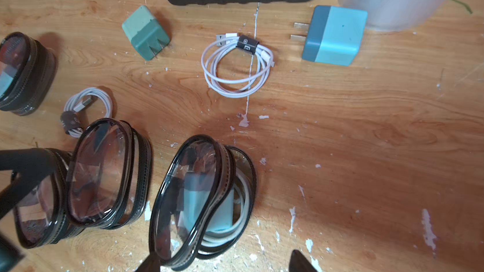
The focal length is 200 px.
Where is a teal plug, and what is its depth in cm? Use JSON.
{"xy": [149, 39], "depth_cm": 23.5}
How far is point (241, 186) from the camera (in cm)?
18.0
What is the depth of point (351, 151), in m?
0.181
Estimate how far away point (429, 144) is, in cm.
16.7
